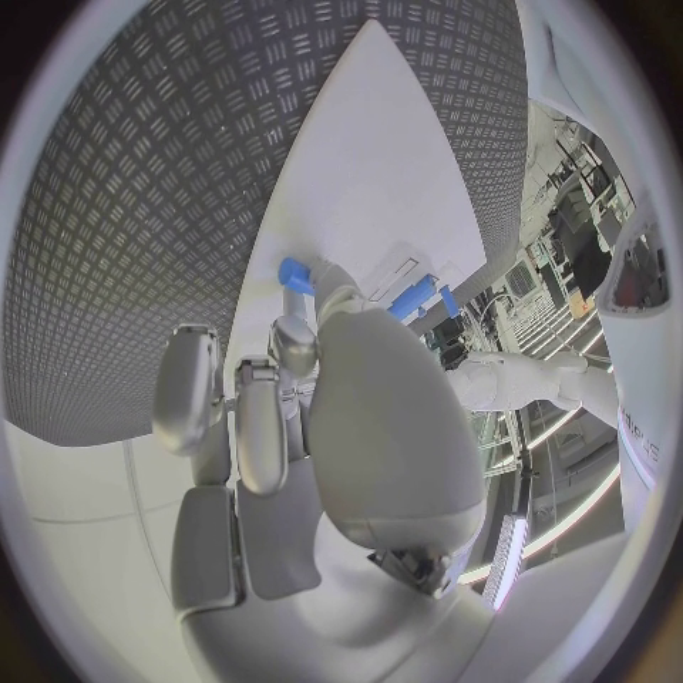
| depth to the spot at (444,342) | 1.678 meters |
| distance camera to the spot at (419,167) | 0.092 meters |
| farther from lens, the spot at (332,171) or the spot at (219,269) | The spot at (219,269) |
| estimated 3D distance, the spot at (355,147) to the spot at (419,167) | 0.046 meters |
| camera range to the spot at (236,198) | 0.074 meters |
| camera-to-spot at (212,249) distance | 0.088 meters |
| measured distance the spot at (444,342) to the spot at (212,249) | 1.946 meters |
| straight-line distance the spot at (236,198) to the spot at (332,171) | 0.047 meters |
